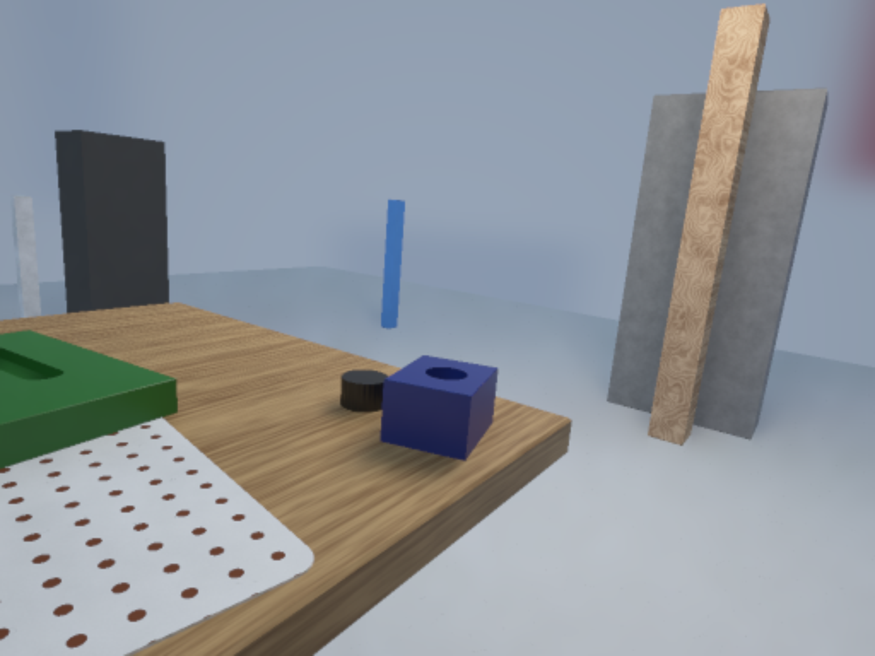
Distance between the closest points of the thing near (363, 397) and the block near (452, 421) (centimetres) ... 2 cm
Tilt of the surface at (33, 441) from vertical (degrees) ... 0°
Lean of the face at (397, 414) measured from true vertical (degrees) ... 0°
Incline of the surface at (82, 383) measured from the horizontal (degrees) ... 0°
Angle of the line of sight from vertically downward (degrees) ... 77°
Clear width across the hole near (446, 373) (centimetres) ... 3 cm
